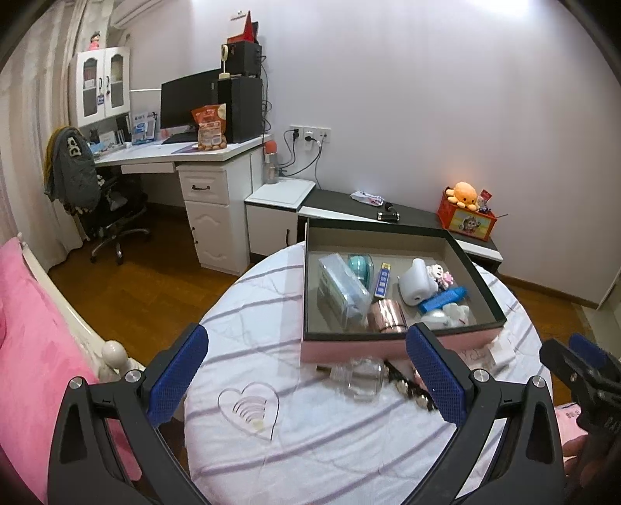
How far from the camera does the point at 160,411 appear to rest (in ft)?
0.190

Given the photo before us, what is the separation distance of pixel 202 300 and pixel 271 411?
114.9 cm

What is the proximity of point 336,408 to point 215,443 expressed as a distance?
13.1cm

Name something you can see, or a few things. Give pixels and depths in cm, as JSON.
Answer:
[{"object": "round striped tablecloth", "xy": [310, 439], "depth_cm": 18.3}]

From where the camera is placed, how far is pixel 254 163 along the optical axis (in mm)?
1250

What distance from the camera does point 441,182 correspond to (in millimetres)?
1229

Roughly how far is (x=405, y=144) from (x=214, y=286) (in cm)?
136.9

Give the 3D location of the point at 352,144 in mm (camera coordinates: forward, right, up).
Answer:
(1269, 276, 649)

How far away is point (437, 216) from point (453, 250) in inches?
42.49

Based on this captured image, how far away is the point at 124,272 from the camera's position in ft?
4.327

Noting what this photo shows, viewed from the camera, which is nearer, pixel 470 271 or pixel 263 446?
pixel 263 446

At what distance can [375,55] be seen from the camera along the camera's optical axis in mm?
914

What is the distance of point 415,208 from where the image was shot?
1.352 m

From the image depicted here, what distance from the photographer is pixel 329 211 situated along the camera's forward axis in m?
1.219

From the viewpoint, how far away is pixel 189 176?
3.427ft

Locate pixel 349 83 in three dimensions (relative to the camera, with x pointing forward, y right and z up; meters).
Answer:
(1.058, 0.247, 0.954)

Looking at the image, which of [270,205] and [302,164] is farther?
[302,164]

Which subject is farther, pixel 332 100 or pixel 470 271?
pixel 332 100
